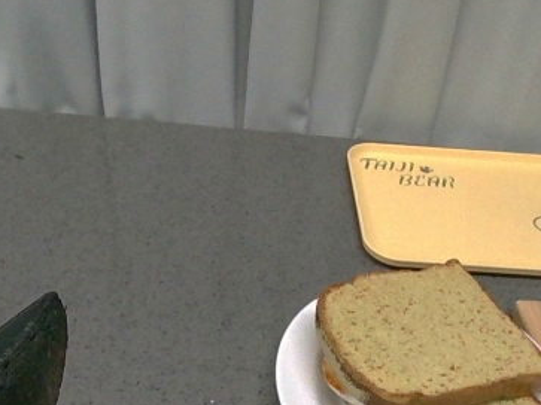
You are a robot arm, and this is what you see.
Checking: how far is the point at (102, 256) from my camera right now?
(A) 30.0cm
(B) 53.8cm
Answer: B
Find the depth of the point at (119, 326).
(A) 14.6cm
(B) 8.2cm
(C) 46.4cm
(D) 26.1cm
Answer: C
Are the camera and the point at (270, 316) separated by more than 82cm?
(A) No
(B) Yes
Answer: A
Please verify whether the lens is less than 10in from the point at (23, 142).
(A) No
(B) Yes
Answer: A
